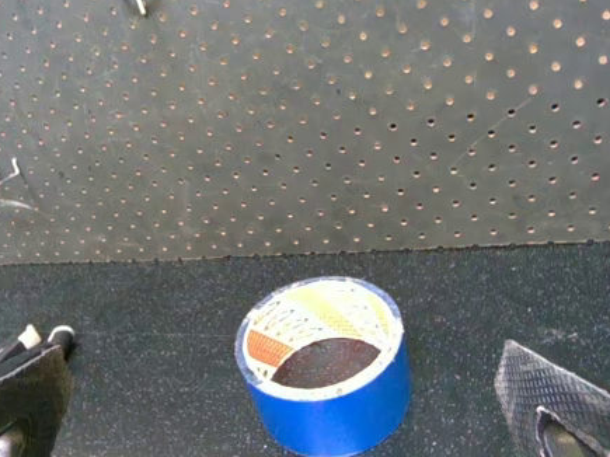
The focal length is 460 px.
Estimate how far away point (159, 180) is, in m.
0.40
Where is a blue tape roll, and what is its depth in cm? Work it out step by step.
Position in the image: (331, 421)
Endpoints: (247, 381), (406, 354)
Apparent size = √((406 - 247)² + (381 - 354)²) = 161 px
Physical size ≈ 8.1 cm
Depth = focal length · physical size / apparent size = 460 · 8.1 / 161 = 23.1 cm
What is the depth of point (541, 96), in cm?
29.4
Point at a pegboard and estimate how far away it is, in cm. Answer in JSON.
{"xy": [408, 100], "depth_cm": 31.7}
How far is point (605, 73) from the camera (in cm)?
28.0
